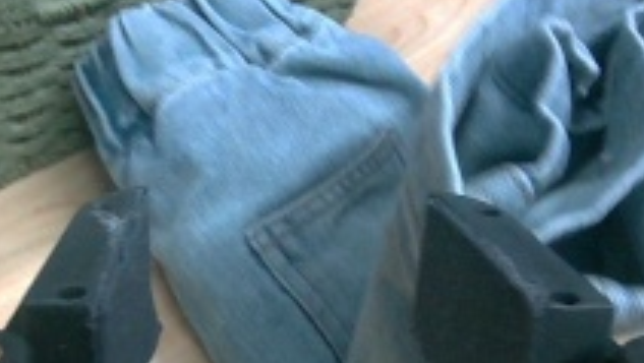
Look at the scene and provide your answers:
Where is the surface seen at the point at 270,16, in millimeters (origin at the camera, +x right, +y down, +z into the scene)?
(-21, -63, 259)

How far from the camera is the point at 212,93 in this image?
0.23 metres

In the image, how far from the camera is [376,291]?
17.4 cm

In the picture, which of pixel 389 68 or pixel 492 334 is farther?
pixel 389 68

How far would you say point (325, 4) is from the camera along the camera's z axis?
1.285ft

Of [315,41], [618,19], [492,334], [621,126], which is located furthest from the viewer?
[315,41]

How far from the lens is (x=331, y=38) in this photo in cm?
26.3

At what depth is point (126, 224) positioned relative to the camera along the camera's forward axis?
95 mm

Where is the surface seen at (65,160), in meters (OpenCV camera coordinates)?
(-0.111, -0.010, 0.275)

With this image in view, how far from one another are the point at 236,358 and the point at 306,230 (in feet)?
0.16

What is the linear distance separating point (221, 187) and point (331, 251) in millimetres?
43

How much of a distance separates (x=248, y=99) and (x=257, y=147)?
0.02 m

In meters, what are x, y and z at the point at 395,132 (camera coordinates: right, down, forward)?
(0.026, -0.018, 0.251)

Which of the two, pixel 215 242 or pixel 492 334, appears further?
pixel 215 242

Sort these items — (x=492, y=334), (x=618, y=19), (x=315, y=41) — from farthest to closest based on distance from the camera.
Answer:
(x=315, y=41) → (x=618, y=19) → (x=492, y=334)

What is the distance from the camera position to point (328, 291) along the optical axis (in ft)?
0.73

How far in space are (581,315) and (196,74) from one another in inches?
7.10

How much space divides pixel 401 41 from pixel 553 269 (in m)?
0.36

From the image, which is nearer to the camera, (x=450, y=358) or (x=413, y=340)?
(x=450, y=358)

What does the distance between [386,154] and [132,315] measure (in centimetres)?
16.3

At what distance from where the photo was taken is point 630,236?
19.0cm

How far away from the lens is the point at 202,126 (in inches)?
8.82

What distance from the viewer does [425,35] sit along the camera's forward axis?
17.70 inches
